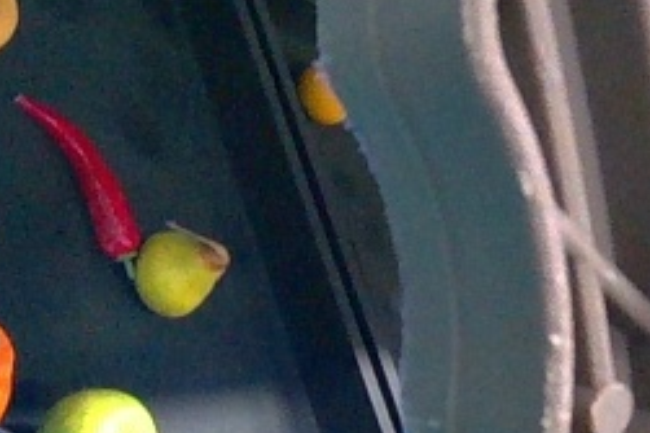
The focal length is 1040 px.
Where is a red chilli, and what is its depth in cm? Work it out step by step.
Pixel: (117, 234)
Edge pixels: (47, 108), (133, 256)
Apparent span = sqrt((133 - 47)**2 + (256 - 108)**2) = 171 px
Real span ~ 13.4 cm
Depth = focal length * real span / apparent span = 1040 * 13.4 / 171 = 81.5 cm
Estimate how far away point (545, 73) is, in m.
0.06
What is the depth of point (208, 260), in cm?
83.2
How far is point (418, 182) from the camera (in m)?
0.06
